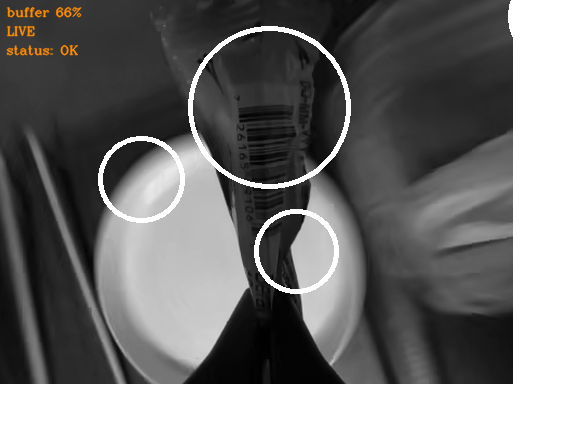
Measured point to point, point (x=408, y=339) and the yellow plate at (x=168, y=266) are 0.18 m apart.
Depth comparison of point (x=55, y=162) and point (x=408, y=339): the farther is point (x=55, y=162).
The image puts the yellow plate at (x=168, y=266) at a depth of 0.26 m.
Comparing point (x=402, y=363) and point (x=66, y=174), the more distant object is point (x=66, y=174).
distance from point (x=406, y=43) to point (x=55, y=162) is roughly 0.28 m
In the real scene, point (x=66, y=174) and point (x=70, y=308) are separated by 0.11 m, point to point.
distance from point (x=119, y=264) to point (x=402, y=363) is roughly 0.21 m
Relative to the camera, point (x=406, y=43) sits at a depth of 0.23 m.
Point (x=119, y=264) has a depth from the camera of 0.27 m.
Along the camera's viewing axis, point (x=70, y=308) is 0.28 m out.
